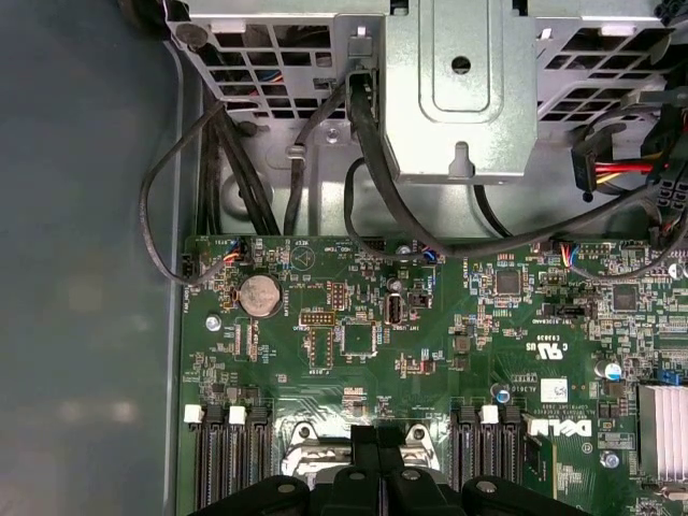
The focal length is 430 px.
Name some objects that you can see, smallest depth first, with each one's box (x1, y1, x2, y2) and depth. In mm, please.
black cable: [350, 85, 658, 258]; 142 mm
black cable: [283, 84, 346, 235]; 188 mm
silver heatsink: [639, 386, 688, 482]; 196 mm
black cable: [579, 105, 659, 141]; 198 mm
black memory slot: [500, 424, 520, 483]; 202 mm
black memory slot: [191, 426, 205, 511]; 202 mm
black memory slot: [478, 424, 501, 476]; 202 mm
black memory slot: [206, 425, 223, 504]; 204 mm
black memory slot: [228, 425, 245, 493]; 204 mm
black memory slot: [452, 406, 479, 490]; 204 mm
green motherboard: [177, 236, 688, 516]; 209 mm
black cable: [344, 158, 425, 261]; 212 mm
black cable: [473, 185, 513, 238]; 218 mm
black cable: [214, 117, 268, 235]; 220 mm
black cable: [214, 113, 280, 235]; 223 mm
black cable: [196, 127, 212, 234]; 227 mm
black cable: [207, 127, 223, 234]; 231 mm

